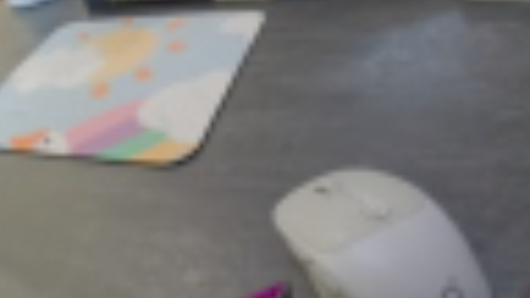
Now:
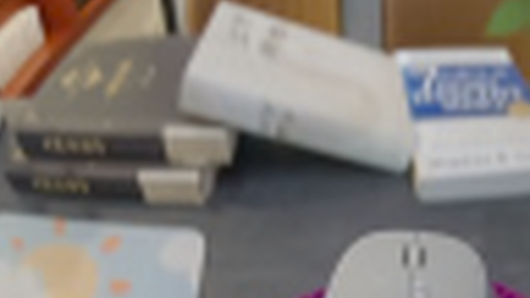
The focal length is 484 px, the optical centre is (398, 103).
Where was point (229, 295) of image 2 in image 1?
[280, 45]
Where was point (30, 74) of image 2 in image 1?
hidden
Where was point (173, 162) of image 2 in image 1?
out of view
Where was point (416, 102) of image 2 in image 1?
out of view
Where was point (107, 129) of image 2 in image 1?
out of view
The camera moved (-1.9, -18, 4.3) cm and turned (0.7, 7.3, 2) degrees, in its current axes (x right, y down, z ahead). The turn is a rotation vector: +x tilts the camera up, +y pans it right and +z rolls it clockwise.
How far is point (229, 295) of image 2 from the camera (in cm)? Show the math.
Same point in image 1: (280, 45)
Lens distortion: too large to triangulate
Estimated depth ≈ 32.4 cm
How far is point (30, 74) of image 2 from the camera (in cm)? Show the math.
Same point in image 1: hidden, so can't triangulate
Estimated depth ≈ 173.3 cm
